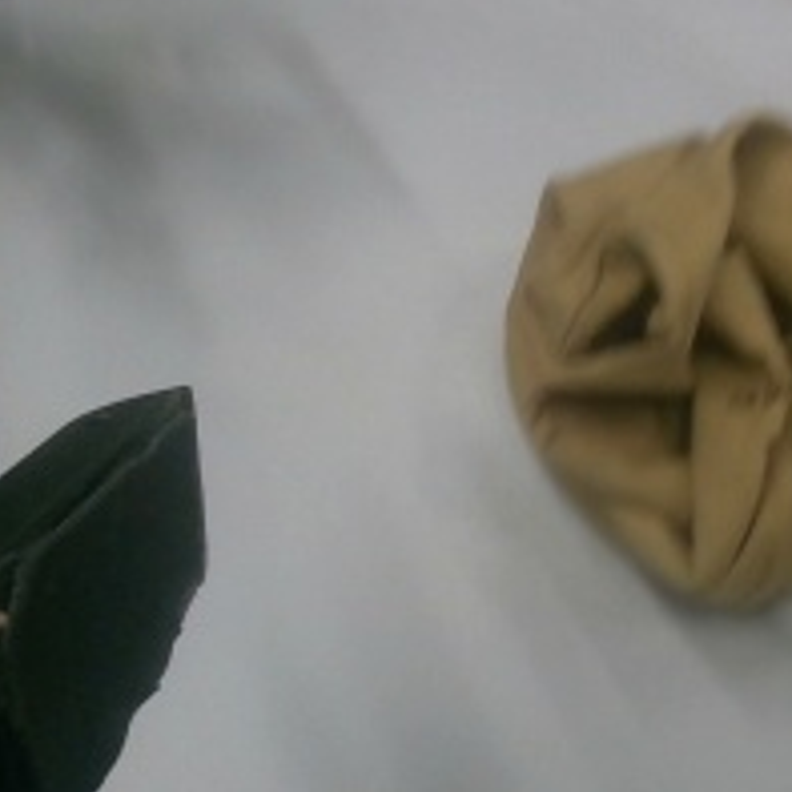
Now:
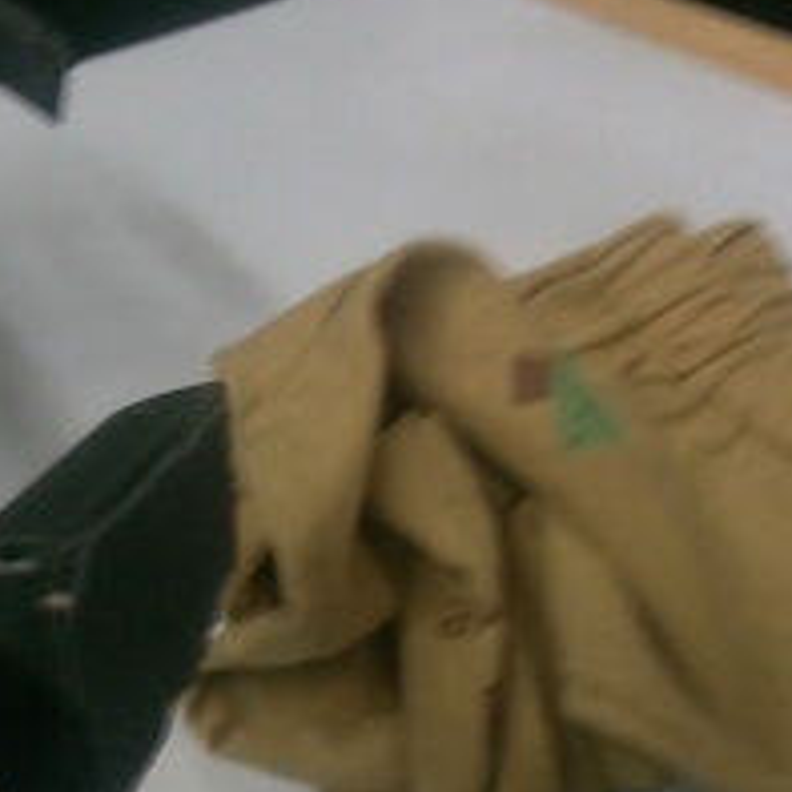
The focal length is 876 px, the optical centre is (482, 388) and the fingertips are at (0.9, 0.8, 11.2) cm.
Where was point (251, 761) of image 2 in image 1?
[566, 470]
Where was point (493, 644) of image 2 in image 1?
[780, 412]
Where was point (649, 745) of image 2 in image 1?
out of view
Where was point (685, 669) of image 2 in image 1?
out of view
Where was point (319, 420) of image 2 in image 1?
[684, 224]
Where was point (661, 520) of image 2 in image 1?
out of view
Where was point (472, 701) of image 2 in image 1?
[758, 448]
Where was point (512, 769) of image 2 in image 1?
[773, 506]
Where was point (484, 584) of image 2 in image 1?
[780, 369]
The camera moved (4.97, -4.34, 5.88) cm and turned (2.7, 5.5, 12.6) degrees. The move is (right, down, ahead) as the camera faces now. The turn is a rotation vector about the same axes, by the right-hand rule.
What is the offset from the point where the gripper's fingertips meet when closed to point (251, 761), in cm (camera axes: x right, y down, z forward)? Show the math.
Match in image 1: (566, 470)
Lens distortion: small
Without the rotation = (566, 470) rotated by (-2.7, -5.5, -12.6) degrees = (503, 500)
Disparity in y = 500 - 761 = -261 px
Pixels from centre = 500 - 388 = 112 px
Depth = (focal length * move down - pixels from centre * move ahead) / disparity = (876 * (-4.34) - 112 * 5.88) / (-261) = (-3801.84 - 658.56) / (-261) = -4460.4 / (-261) = 17.1 cm
Right of the camera = (x - centre x) * depth / focal length = (251 - 482) * 17.1 / 876 = -4.5 cm
Down from the camera = (y - centre y) * depth / focal length = (761 - 388) * 17.1 / 876 = 7.3 cm
Offset = (right, down, depth) - fingertips = (-4.5, 7.3, 17.1) - (0.9, 0.8, 11.2) = (-5.4, 6.5, 5.9) cm
Between the fingers? no
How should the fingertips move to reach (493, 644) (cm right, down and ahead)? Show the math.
Match in image 1: (780, 412)
Lens distortion: small
Without the rotation = (780, 412) rotated by (-2.7, -5.5, -12.6) degrees = (692, 397)
Disparity in y = 397 - 644 = -247 px
Pixels from centre = 397 - 388 = 9 px
Depth = (focal length * move down - pixels from centre * move ahead) / disparity = (876 * (-4.34) - 9 * 5.88) / (-247) = (-3801.84 - 52.92) / (-247) = -3854.76 / (-247) = 15.6 cm
Right of the camera = (x - centre x) * depth / focal length = (493 - 482) * 15.6 / 876 = 0.2 cm
Down from the camera = (y - centre y) * depth / focal length = (644 - 388) * 15.6 / 876 = 4.6 cm
Offset = (right, down, depth) - fingertips = (0.2, 4.6, 15.6) - (0.9, 0.8, 11.2) = (-0.7, 3.8, 4.4) cm
Between the fingers? no
